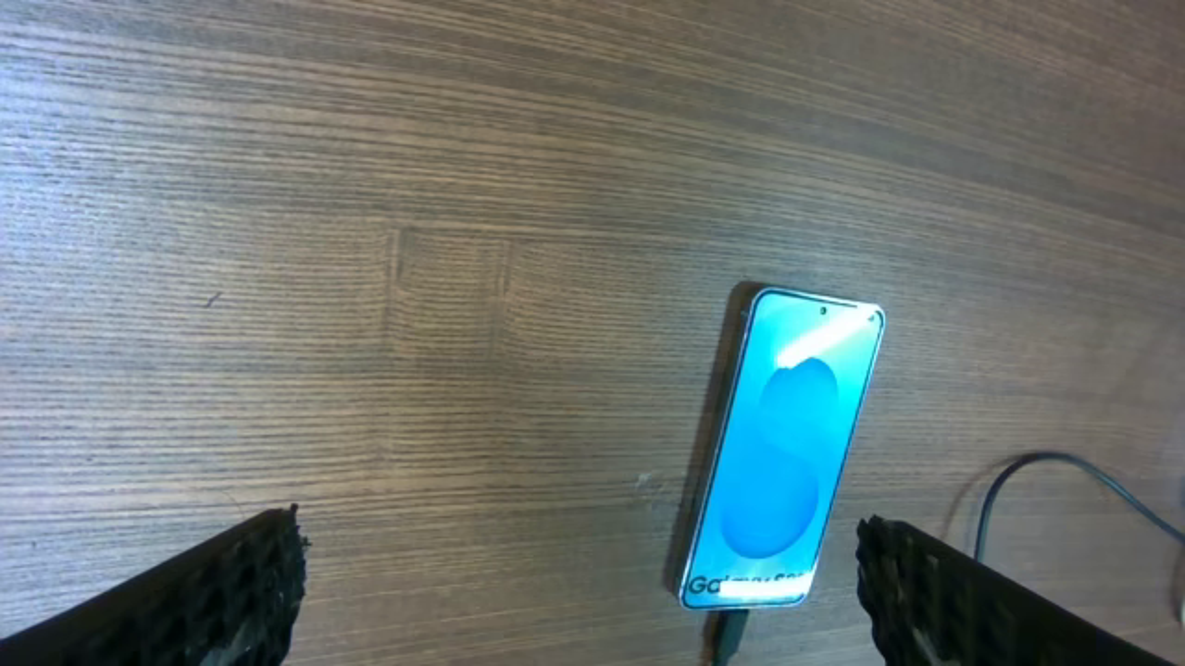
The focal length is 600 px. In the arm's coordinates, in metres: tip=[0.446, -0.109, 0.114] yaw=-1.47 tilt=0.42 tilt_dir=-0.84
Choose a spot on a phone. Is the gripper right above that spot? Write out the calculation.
Phone: pixel (804, 357)
Spot straight below the gripper: (467, 358)
Error right in the picture ≈ 0.139 m
Error up in the picture ≈ -0.008 m
Picture right, in the arm's axes = (cos(yaw), sin(yaw)) = (cos(-1.47), sin(-1.47)) = (0.101, -0.995)
Picture up, in the arm's axes = (-sin(yaw), cos(yaw)) = (0.995, 0.101)
Move = error right × picture right + error up × picture up = 0.139 × (0.101, -0.995) + (-0.008) × (0.995, 0.101) = (0.006, -0.139) m
Goal = tip + move = (0.446, -0.109) + (0.006, -0.139) = (0.452, -0.248) m
Distance to move = √(0.006² + (-0.139)²) = 0.139 m
Lined up (within 0.02 m)? 0.139 ≥ 0.02, so no
